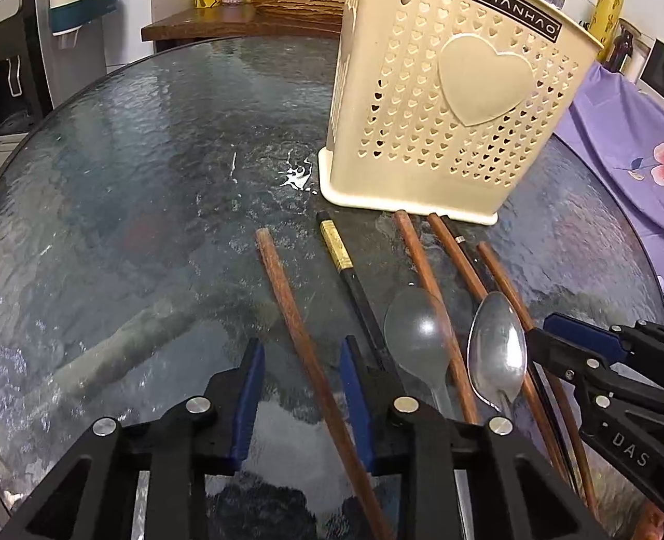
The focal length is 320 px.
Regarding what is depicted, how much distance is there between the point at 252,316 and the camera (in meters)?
0.140

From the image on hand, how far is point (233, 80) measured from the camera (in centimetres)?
29.3

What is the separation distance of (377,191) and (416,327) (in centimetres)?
9.0

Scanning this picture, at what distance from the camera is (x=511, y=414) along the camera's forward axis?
0.130 metres

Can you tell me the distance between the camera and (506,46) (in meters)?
0.106

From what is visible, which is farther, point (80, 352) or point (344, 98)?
point (344, 98)

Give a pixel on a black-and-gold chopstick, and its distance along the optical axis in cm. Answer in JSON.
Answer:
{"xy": [341, 252], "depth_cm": 16.2}

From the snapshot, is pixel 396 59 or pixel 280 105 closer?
pixel 396 59

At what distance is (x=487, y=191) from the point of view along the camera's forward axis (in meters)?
0.188

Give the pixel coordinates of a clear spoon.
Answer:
(416, 334)

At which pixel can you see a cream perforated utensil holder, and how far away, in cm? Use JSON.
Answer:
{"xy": [447, 106], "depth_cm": 13.8}

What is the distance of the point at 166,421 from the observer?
6.6 centimetres

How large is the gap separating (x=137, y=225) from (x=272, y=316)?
0.097 meters

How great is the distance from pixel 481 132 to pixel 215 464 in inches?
7.32

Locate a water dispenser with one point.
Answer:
(3, 58)

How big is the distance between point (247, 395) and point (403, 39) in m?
0.149

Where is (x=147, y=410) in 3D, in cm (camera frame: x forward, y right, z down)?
(10.4, -7.4, 5.8)

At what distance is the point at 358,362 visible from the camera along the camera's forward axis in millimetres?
101

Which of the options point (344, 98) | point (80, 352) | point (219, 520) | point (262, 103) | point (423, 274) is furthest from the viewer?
point (262, 103)

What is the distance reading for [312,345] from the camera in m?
0.137

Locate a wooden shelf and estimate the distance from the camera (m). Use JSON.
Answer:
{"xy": [242, 19], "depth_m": 0.525}

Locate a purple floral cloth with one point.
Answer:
[641, 158]

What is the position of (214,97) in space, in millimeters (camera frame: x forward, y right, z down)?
(260, -110, -166)
